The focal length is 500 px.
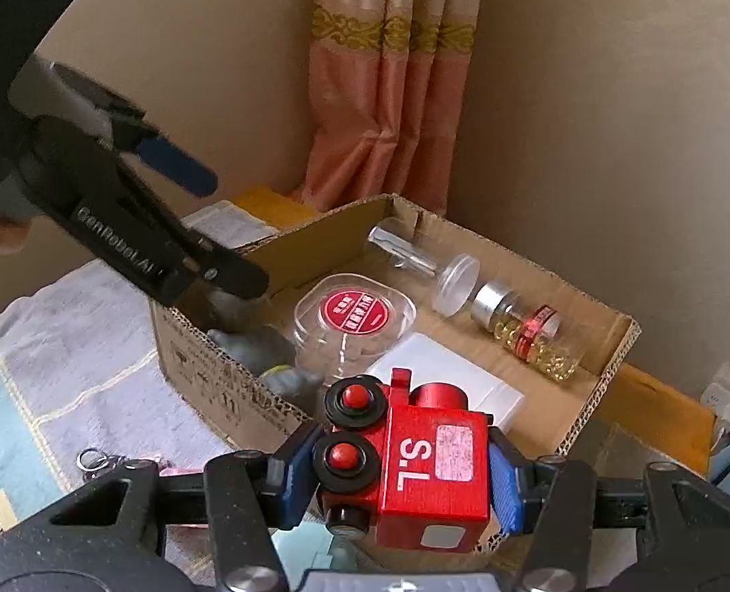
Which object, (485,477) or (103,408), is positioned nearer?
(485,477)

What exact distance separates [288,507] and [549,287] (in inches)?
13.35

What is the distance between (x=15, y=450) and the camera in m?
0.270

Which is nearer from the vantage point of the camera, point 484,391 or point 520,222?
point 484,391

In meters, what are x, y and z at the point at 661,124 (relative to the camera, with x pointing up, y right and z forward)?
(0.296, 0.493, 0.710)

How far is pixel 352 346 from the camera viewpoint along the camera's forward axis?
317 mm

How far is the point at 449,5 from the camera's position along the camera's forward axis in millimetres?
659

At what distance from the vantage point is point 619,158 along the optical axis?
78.7 cm

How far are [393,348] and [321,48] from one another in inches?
22.42

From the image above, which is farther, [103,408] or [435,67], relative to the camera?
[435,67]

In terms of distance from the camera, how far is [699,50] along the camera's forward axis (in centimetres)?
61.3

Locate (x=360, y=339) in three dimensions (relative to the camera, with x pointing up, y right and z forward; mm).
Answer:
(-28, -3, 319)

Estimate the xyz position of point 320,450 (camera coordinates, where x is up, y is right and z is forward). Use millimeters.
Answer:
(-37, -11, 118)

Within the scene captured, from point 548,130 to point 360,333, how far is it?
719mm

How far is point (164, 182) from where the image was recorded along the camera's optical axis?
0.693 metres

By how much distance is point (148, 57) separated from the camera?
1.888 feet

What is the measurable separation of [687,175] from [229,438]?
2.643 ft

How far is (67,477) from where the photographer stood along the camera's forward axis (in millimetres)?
265

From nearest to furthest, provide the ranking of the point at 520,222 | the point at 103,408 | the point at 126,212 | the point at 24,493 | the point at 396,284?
the point at 126,212 → the point at 24,493 → the point at 103,408 → the point at 396,284 → the point at 520,222

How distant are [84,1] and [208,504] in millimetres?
636

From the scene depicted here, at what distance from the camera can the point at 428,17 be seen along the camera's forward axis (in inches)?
25.50

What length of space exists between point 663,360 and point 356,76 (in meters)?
0.765

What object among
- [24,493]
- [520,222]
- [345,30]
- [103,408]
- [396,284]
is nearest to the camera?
[24,493]
